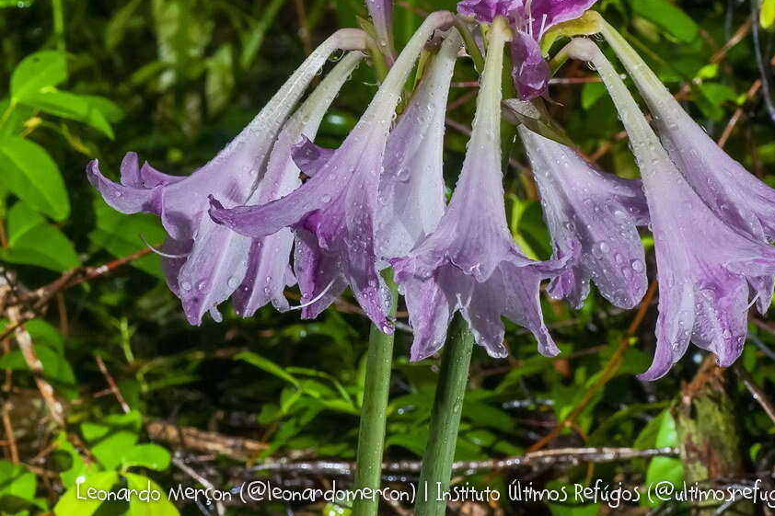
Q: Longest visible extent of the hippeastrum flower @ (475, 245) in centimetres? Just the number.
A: 9.7
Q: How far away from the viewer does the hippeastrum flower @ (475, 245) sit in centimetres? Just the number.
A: 42.6
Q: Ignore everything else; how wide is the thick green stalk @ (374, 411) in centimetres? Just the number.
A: 0.8
